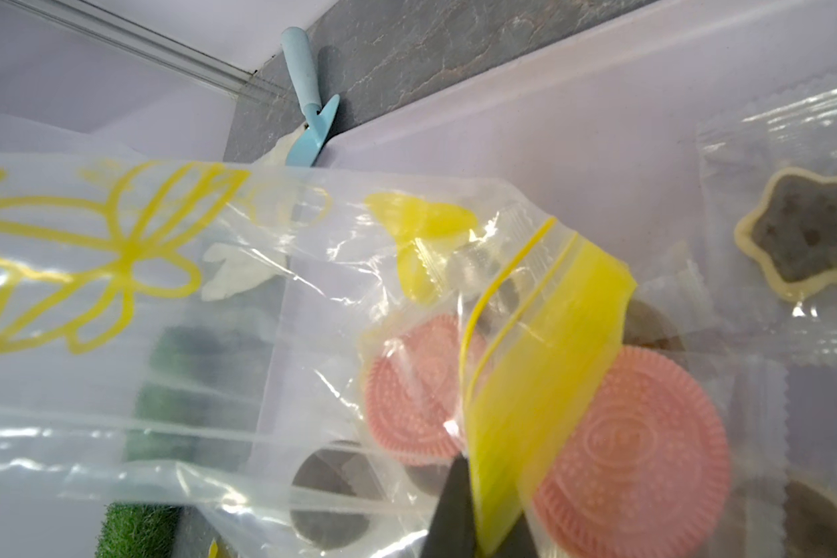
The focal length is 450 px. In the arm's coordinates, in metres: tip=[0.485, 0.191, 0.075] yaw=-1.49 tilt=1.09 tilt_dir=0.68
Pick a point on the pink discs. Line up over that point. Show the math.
Pink discs: at (634, 458)
Where the gripper would land: (617, 468)
Gap right in the picture: about 0.023 m
Gap up in the picture: about 0.005 m
Picture right, in the arm's axes = (cos(yaw), sin(yaw)) = (cos(-1.49), sin(-1.49)) = (0.081, -0.997)
Picture up, in the arm's axes = (-sin(yaw), cos(yaw)) = (0.997, 0.081)
Move = gap right * picture right + gap up * picture up = 0.023 * (0.081, -0.997) + 0.005 * (0.997, 0.081) = (0.007, -0.023) m
New position = tip + move = (0.485, 0.191) + (0.007, -0.023) = (0.492, 0.168) m
Length of the move = sqrt(0.007^2 + (-0.023)^2) = 0.024 m
Already lined up (within 0.02 m)? 0.024 >= 0.02, so no
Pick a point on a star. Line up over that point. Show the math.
Star: at (811, 237)
Where the gripper would land: (617, 468)
Gap right in the picture: about 0.058 m
Gap up in the picture: about 0.050 m
Picture right, in the arm's axes = (cos(yaw), sin(yaw)) = (cos(-1.49), sin(-1.49)) = (0.081, -0.997)
Picture up, in the arm's axes = (-sin(yaw), cos(yaw)) = (0.997, 0.081)
Move = gap right * picture right + gap up * picture up = 0.058 * (0.081, -0.997) + 0.050 * (0.997, 0.081) = (0.055, -0.054) m
New position = tip + move = (0.485, 0.191) + (0.055, -0.054) = (0.540, 0.137) m
Length of the move = sqrt(0.055^2 + (-0.054)^2) = 0.077 m
Already lined up (within 0.02 m)? 0.077 >= 0.02, so no
